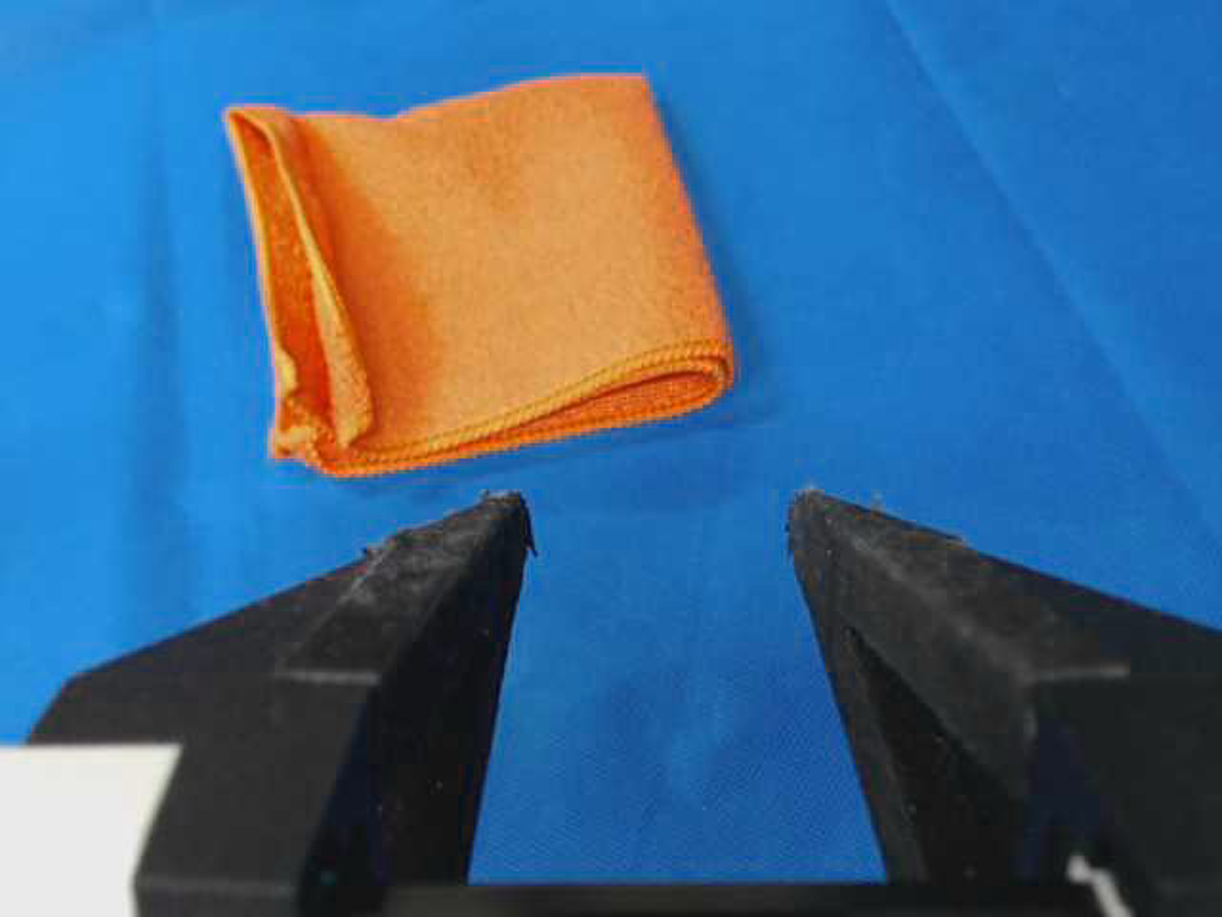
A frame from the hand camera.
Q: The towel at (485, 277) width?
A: approximately 5.2 inches
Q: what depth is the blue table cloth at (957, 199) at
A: approximately 16.0 inches
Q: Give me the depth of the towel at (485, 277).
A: approximately 15.1 inches
